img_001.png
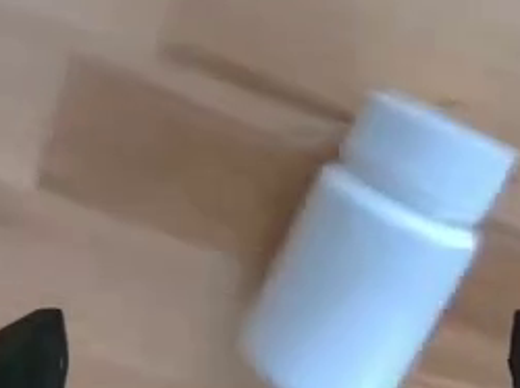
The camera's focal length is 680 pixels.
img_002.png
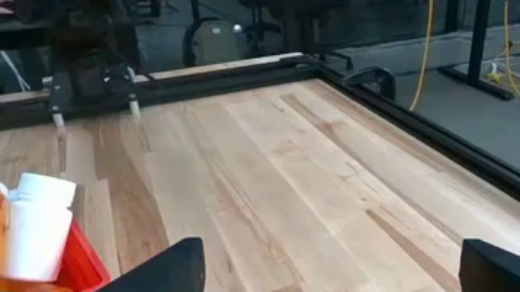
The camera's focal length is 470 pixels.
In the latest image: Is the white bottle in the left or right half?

Left.

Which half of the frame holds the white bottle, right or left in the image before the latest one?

Right.

